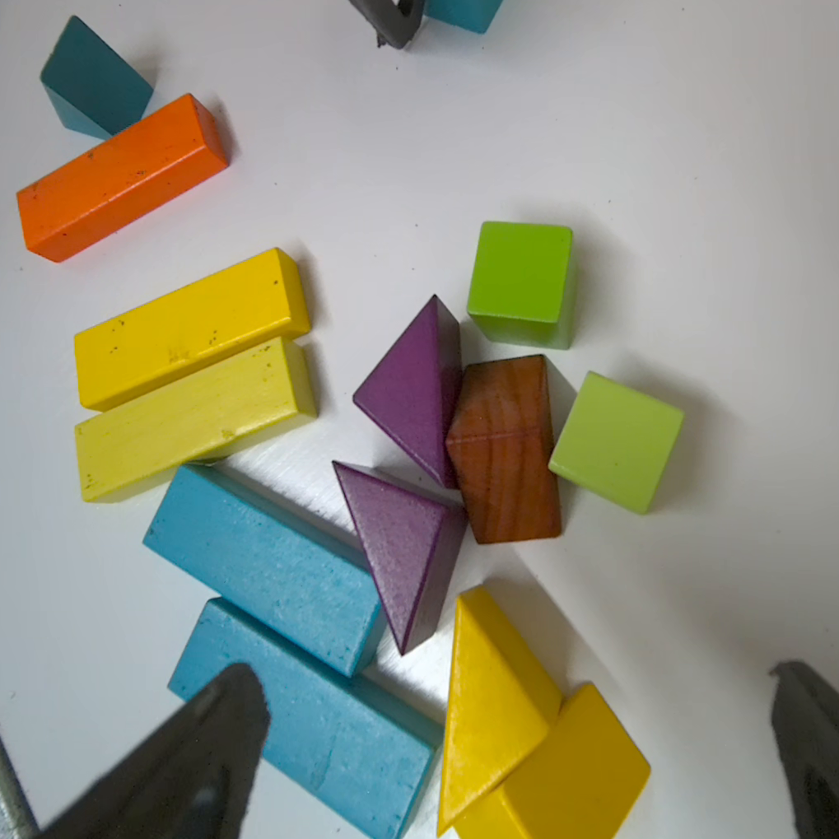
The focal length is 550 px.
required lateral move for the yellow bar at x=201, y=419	left
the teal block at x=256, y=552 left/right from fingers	3.3 inches left
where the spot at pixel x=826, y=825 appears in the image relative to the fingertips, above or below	below
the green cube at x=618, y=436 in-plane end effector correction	1.3 inches right, 0.2 inches up
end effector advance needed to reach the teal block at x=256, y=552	3.2 inches
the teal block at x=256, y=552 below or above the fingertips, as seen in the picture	above
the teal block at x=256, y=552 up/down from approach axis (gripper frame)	1.7 inches down
